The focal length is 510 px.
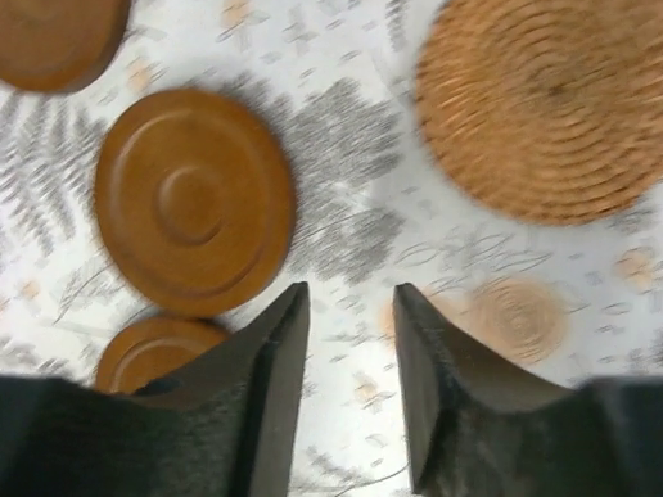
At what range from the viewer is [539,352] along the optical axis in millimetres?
208

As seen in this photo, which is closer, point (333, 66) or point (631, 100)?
point (631, 100)

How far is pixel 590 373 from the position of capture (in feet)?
0.664

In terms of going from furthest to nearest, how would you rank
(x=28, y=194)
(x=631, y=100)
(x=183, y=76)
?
(x=28, y=194)
(x=183, y=76)
(x=631, y=100)

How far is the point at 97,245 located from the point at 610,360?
0.257 metres

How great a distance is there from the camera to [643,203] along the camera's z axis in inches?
7.36

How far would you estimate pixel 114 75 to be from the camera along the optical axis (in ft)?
0.846

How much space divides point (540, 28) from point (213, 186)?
156mm

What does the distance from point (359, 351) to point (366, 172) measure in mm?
82

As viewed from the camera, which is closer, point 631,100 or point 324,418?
point 631,100

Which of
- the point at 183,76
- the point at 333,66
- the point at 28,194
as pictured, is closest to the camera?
the point at 333,66

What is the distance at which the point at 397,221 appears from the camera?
0.220 meters

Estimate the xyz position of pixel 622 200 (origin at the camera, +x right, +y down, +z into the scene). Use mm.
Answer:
(111, -18, 186)

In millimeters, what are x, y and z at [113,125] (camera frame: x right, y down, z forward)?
(-106, -61, 248)

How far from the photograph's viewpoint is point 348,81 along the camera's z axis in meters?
0.218

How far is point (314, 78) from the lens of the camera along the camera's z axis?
223 mm

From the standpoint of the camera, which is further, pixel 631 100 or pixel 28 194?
pixel 28 194

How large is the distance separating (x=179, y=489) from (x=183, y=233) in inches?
8.27

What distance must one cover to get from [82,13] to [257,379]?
243 mm

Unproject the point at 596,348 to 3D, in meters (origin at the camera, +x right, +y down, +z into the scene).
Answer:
(0.108, 0.041, 0.200)

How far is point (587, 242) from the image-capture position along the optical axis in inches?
7.70

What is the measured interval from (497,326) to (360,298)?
6.1 centimetres

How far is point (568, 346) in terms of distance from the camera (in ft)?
0.668
